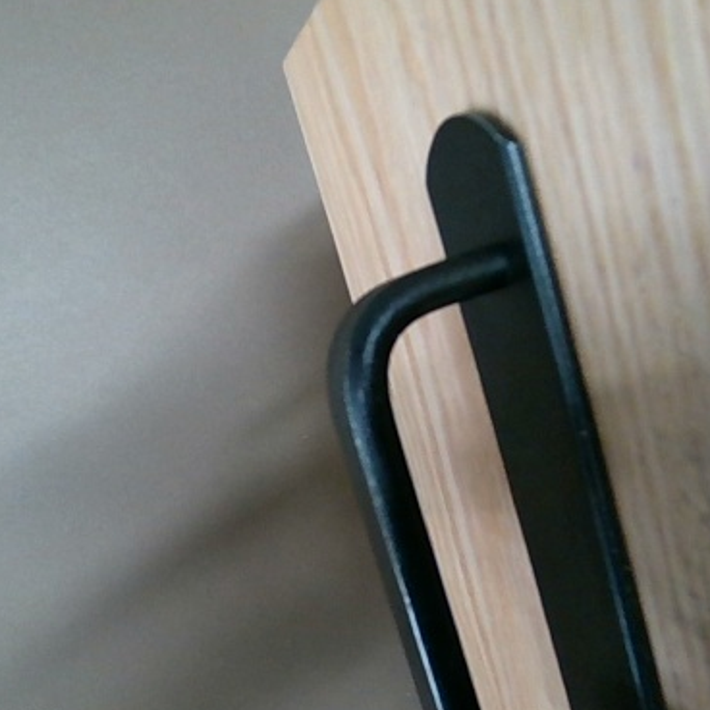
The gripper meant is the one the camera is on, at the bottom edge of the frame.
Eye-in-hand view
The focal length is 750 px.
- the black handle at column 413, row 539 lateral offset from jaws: 1.0 in to the right.
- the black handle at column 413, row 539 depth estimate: 4.6 in.
